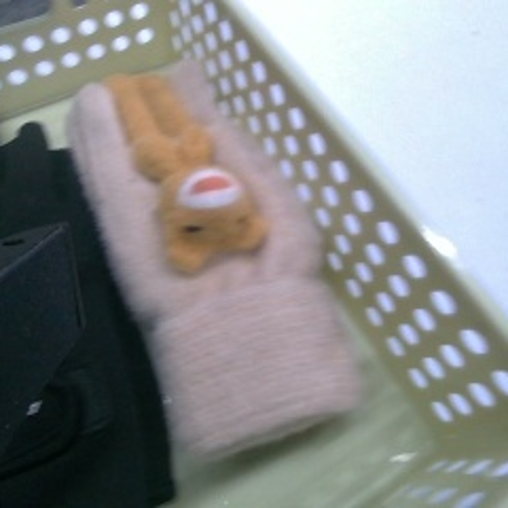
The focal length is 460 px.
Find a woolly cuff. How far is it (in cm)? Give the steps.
Pixel: (259, 375)
Endpoints: (165, 392), (341, 338)
Apparent span = √((341 - 165)² + (392 - 338)²) = 184 px
Real span ≈ 6.7 cm
Distance = focal length × real span / apparent span = 460 × 6.7 / 184 = 16.8 cm
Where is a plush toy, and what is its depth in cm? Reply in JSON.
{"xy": [212, 223], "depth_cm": 17.4}
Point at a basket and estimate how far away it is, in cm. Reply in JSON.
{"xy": [466, 434], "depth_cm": 17.1}
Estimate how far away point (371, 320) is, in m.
0.198
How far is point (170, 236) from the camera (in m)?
0.178
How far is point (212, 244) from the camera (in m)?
0.178
